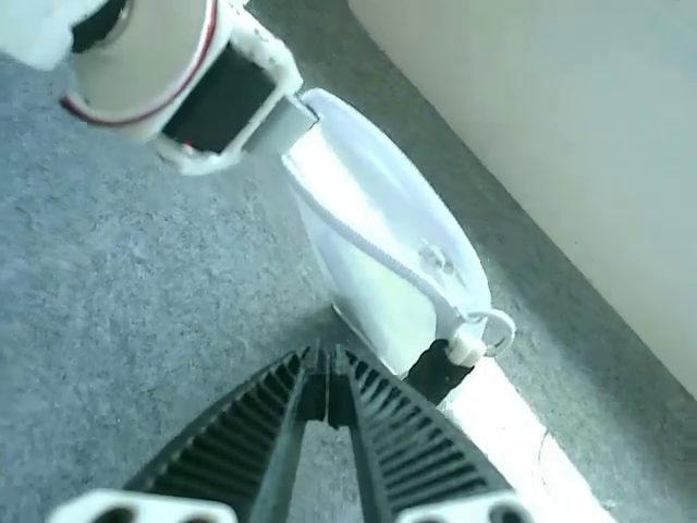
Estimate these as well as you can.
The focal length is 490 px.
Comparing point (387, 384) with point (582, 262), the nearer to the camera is point (387, 384).
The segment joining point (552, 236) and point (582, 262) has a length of 1.6 inches.
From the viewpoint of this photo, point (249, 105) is 5.5 inches away.
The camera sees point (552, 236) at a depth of 20.8 inches.
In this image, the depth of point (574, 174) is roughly 19.3 inches.
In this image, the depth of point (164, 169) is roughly 15.9 inches.
